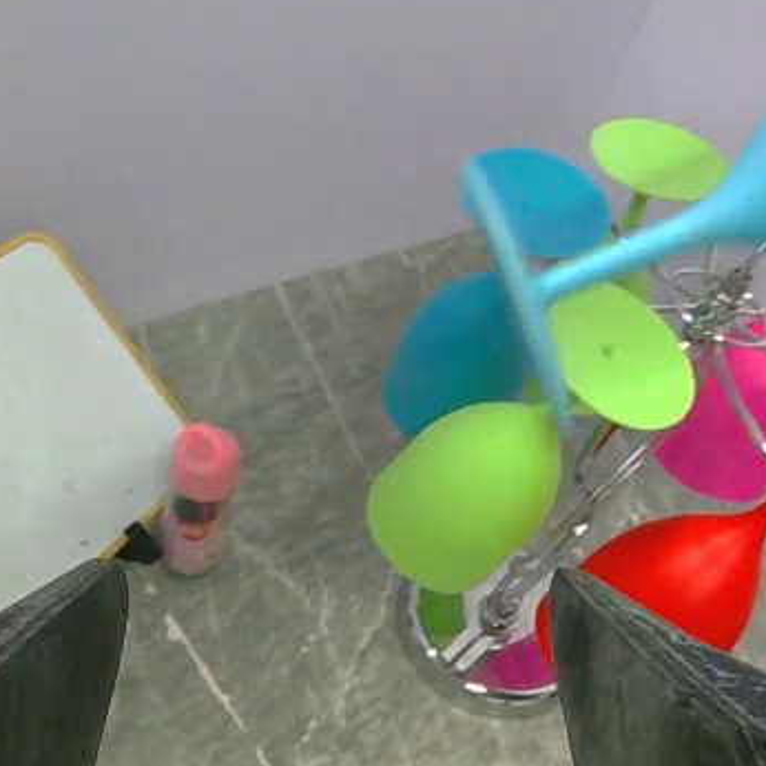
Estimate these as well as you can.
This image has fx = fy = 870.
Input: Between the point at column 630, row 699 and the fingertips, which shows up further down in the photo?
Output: The point at column 630, row 699 is further down in the photo.
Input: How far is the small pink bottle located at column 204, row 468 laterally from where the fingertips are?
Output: Looks like 0.090 meters to the left.
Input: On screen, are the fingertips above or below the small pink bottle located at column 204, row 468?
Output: In the camera image, the fingertips are below the small pink bottle located at column 204, row 468.
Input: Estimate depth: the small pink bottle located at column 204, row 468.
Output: 0.537 meters or so.
